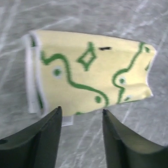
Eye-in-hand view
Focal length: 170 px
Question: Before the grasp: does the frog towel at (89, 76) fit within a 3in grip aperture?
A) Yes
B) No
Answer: B)

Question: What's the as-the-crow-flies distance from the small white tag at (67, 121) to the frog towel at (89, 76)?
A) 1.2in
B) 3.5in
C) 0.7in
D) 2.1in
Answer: B)

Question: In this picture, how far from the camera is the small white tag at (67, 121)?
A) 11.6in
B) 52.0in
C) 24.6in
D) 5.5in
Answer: A)

